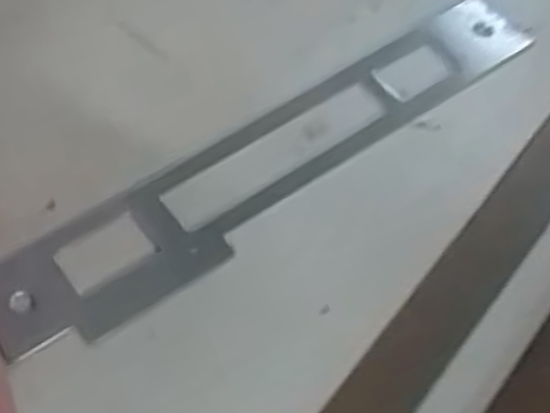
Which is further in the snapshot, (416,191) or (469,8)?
(469,8)

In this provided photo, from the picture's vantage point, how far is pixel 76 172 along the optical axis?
289mm

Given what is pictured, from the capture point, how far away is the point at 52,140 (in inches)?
11.65

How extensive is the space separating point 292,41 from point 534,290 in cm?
12.4

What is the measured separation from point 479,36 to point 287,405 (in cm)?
16.6

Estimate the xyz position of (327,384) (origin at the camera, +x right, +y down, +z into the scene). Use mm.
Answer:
(14, 49, 256)

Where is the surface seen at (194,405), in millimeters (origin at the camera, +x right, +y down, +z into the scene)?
(-23, 55, 252)

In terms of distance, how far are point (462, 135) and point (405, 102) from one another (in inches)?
0.91

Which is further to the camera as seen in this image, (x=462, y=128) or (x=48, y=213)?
(x=462, y=128)

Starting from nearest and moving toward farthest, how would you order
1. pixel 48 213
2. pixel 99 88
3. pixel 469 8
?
1. pixel 48 213
2. pixel 99 88
3. pixel 469 8

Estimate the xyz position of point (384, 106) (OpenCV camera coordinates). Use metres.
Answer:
(0.038, -0.035, 0.319)

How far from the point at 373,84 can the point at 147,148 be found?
0.280ft

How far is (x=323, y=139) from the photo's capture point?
308 millimetres

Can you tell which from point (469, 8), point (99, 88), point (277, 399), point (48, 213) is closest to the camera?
point (277, 399)

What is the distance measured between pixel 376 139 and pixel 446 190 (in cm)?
2.9

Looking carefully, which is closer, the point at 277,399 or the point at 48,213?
the point at 277,399

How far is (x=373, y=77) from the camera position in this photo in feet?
1.069

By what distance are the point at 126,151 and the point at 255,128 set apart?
0.045m

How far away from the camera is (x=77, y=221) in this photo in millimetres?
280

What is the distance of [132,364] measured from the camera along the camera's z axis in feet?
0.840

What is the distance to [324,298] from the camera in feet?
0.891

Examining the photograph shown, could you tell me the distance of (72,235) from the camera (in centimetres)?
27.7

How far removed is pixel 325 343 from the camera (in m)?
0.263
